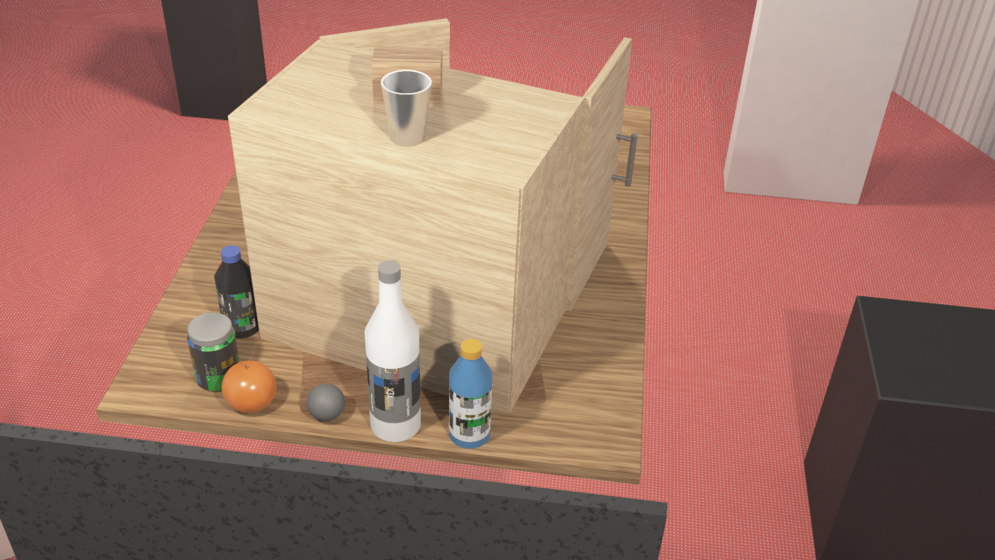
(1) Please tell me the depth of the bottle near (236, 292) as seen from the camera. Use a full sentence.
Solution: The bottle near (236, 292) has a depth from the camera of 1.69 metres.
(2) By what amount is the spot at pixel (595, 250) deeper than the cup near (406, 106)? Use a full sentence.
Solution: Depth-wise, the spot at pixel (595, 250) exceeds the cup near (406, 106) by 0.50 metres.
(3) Between the spot at pixel (793, 547) and the spot at pixel (91, 55), which is nearer the lens? Use a full sentence.
Solution: When the spot at pixel (91, 55) and the spot at pixel (793, 547) are compared by distance to the camera, the closer is the spot at pixel (793, 547).
(4) Looking at this photo, is the spot at pixel (431, 157) farther from the camera than the spot at pixel (223, 441)?
Solution: No
(5) I'd like to know the distance between the spot at pixel (471, 345) and the cup near (406, 106). Use a full sentence.
Solution: The distance from the spot at pixel (471, 345) to the cup near (406, 106) is 0.34 metres.
(6) how far away is the spot at pixel (539, 284) from the camera in this shot
Use a full sentence.
Solution: The photo places the spot at pixel (539, 284) at a depth of 1.60 metres.
